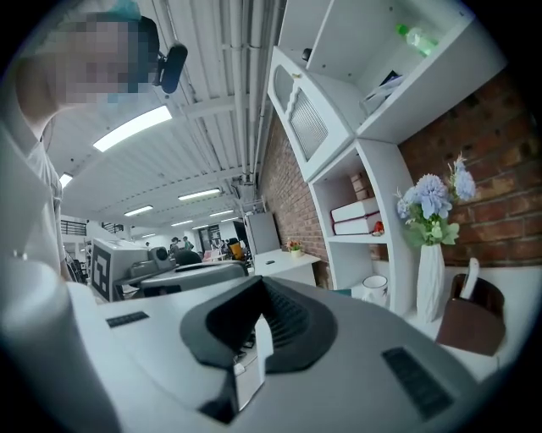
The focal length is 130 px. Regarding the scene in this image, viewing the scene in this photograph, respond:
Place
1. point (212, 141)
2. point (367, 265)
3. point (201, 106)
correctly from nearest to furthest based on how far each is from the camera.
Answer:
1. point (367, 265)
2. point (201, 106)
3. point (212, 141)

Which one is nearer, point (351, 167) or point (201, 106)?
point (351, 167)

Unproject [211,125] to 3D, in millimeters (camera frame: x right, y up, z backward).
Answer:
(-834, 1445, -1740)

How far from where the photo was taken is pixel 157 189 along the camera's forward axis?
289.5cm

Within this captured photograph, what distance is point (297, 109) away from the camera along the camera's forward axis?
421 mm

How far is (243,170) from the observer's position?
273.5 cm

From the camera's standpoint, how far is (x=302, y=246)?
154.4 cm

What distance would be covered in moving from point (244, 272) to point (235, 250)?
393.5cm

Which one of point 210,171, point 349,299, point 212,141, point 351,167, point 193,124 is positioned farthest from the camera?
point 210,171

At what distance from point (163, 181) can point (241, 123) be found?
103.63 inches

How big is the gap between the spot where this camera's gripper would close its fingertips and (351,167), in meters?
0.488

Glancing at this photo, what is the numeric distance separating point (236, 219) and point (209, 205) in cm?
100.0

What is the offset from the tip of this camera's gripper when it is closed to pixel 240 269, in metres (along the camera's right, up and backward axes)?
(-0.014, 0.003, -0.003)

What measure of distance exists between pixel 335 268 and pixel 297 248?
0.936 m

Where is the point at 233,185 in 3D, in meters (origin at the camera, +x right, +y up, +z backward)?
(-0.890, 0.874, -3.727)

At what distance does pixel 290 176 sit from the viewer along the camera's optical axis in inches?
57.52

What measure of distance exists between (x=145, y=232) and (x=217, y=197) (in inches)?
116.48

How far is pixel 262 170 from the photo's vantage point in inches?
113.93

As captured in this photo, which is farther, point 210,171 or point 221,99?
point 210,171

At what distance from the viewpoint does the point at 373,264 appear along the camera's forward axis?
467 mm

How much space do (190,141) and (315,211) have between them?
233.3 cm

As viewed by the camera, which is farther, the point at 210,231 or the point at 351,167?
the point at 210,231

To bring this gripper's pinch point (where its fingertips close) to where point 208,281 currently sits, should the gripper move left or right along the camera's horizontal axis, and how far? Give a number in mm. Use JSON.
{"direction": "left", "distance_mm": 39}

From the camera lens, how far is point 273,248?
2465 millimetres

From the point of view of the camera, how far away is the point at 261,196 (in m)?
3.625

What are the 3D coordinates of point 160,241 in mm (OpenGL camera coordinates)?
(-3535, -927, -3676)

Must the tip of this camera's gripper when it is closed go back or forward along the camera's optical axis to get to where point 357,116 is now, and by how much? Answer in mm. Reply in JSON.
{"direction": "forward", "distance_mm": 156}
